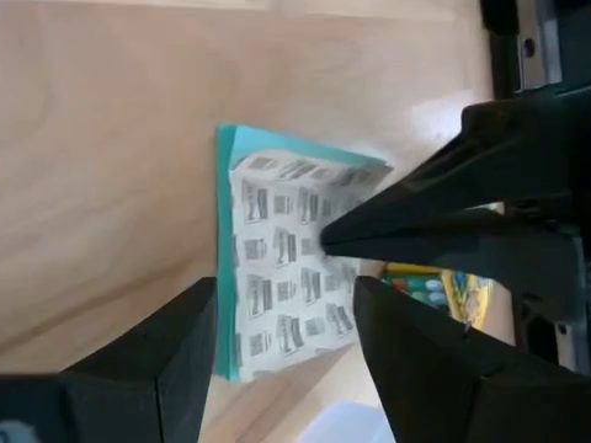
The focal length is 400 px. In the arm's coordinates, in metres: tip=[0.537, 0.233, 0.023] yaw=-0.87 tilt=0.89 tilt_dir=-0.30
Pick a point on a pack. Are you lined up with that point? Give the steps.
Pack: at (276, 266)
Going straight down, the gripper lands at: (226, 286)
Offset right in the picture ≈ 0.024 m
Offset up in the picture ≈ 0.006 m
Picture right, in the arm's axes = (cos(yaw), sin(yaw)) = (cos(-0.87), sin(-0.87)) = (0.645, -0.764)
Picture up, in the arm's axes = (-sin(yaw), cos(yaw)) = (0.764, 0.645)
Move = offset right × picture right + offset up × picture up = 0.024 × (0.645, -0.764) + 0.006 × (0.764, 0.645) = (0.020, -0.014) m
Goal = tip + move = (0.537, 0.233) + (0.020, -0.014) = (0.557, 0.219) m
Length of the move = √(0.020² + (-0.014)²) = 0.024 m
Lined up (within 0.02 m)? 0.024 ≥ 0.02, so no
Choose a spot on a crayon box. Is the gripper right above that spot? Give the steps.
Crayon box: at (436, 293)
Going straight down, the gripper lands at: (226, 286)
Offset right in the picture ≈ 0.114 m
Offset up in the picture ≈ -0.008 m
Picture right, in the arm's axes = (cos(yaw), sin(yaw)) = (cos(-0.87), sin(-0.87)) = (0.645, -0.764)
Picture up, in the arm's axes = (-sin(yaw), cos(yaw)) = (0.764, 0.645)
Move = offset right × picture right + offset up × picture up = 0.114 × (0.645, -0.764) + (-0.008) × (0.764, 0.645) = (0.067, -0.092) m
Goal = tip + move = (0.537, 0.233) + (0.067, -0.092) = (0.604, 0.141) m
Length of the move = √(0.067² + (-0.092)²) = 0.114 m
Lined up (within 0.02 m)? 0.114 ≥ 0.02, so no
